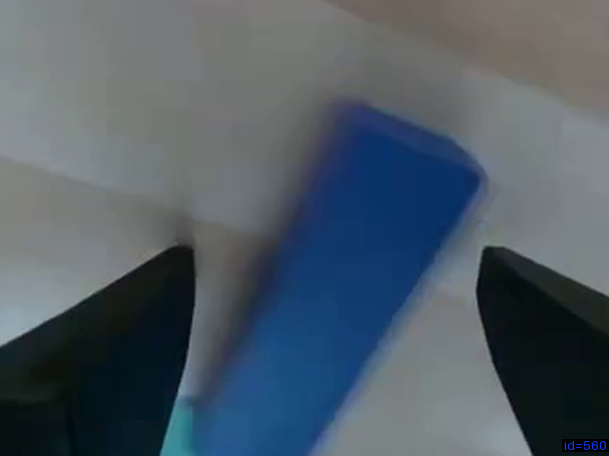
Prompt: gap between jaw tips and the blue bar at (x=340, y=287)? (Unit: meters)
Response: 0.003

